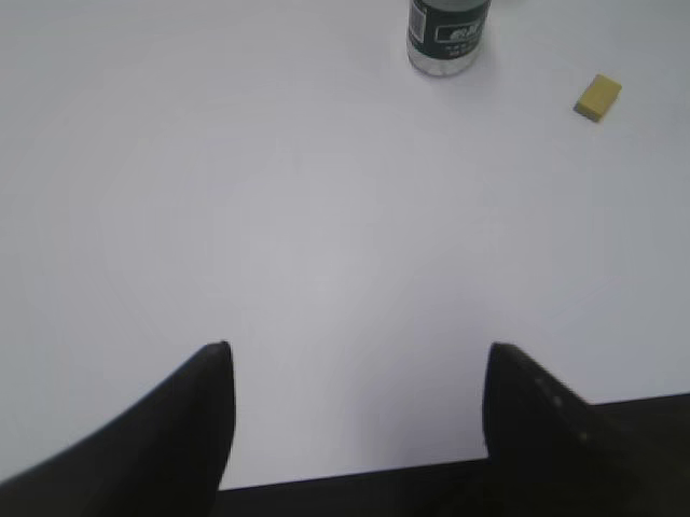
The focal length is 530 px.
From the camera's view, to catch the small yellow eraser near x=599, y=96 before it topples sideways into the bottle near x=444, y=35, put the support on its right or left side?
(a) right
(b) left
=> b
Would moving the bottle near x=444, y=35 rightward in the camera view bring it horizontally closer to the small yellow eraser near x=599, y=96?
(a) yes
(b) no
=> a
